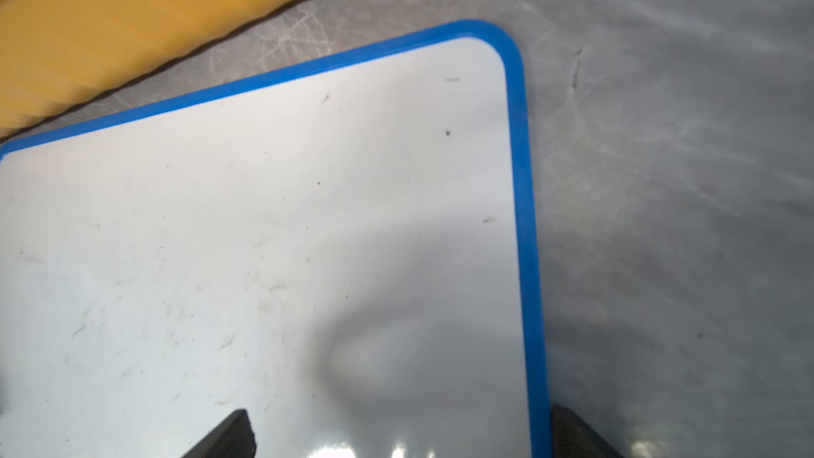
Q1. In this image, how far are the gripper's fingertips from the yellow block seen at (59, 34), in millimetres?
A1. 198

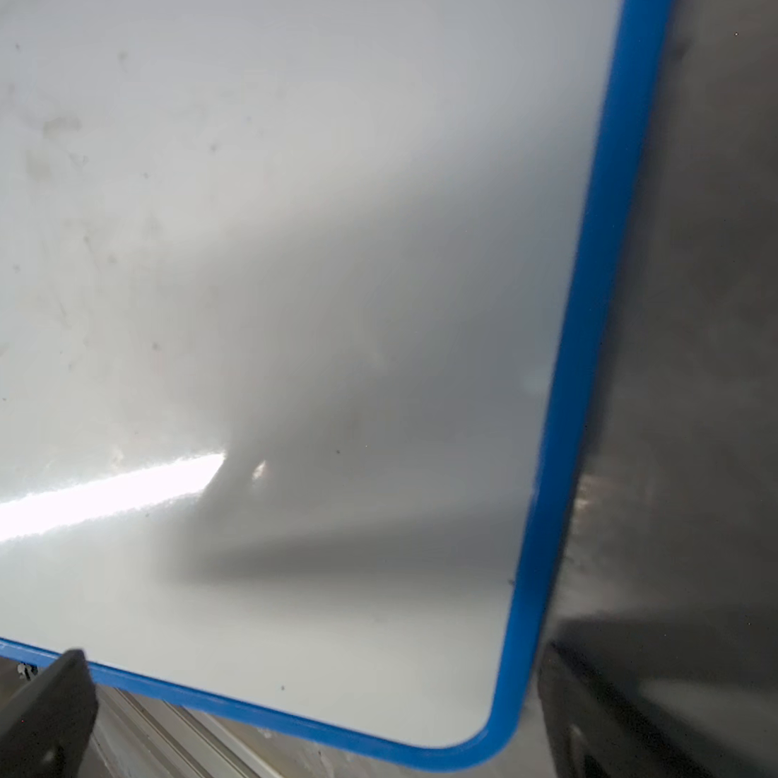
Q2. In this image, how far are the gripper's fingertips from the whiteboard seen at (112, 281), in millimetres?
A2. 89

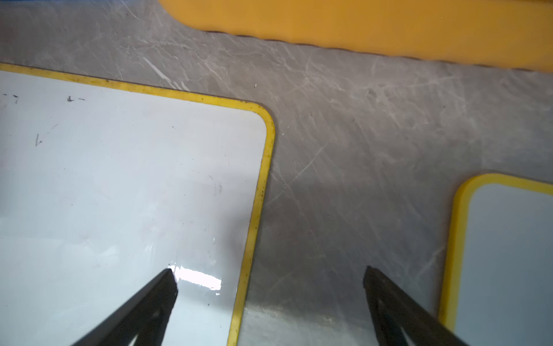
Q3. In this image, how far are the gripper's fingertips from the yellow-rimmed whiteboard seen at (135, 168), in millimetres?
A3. 129

